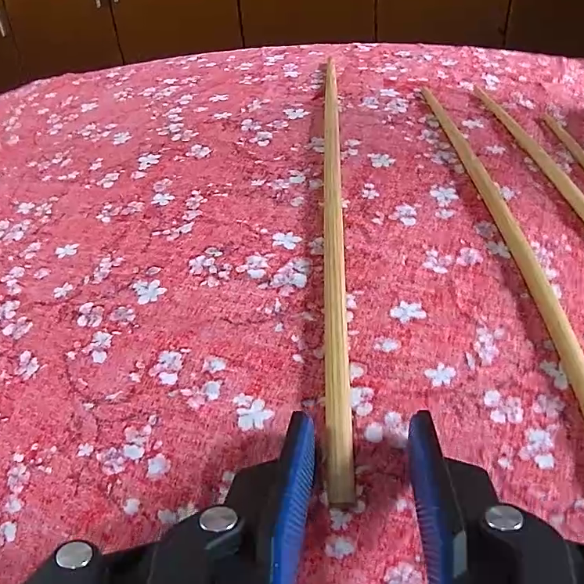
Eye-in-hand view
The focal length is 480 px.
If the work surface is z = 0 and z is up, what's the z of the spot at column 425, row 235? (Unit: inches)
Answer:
0.0 in
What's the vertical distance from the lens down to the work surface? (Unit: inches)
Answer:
4.7 in
